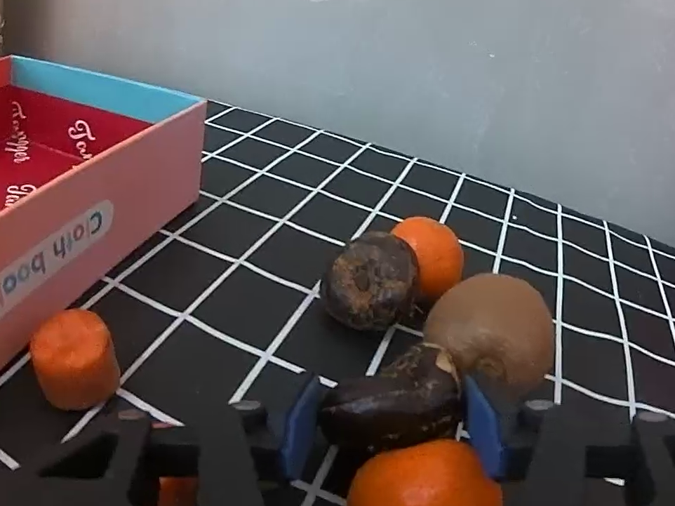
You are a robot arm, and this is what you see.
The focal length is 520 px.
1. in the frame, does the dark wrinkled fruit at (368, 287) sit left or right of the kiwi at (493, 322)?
left
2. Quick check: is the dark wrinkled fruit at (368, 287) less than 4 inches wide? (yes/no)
Yes
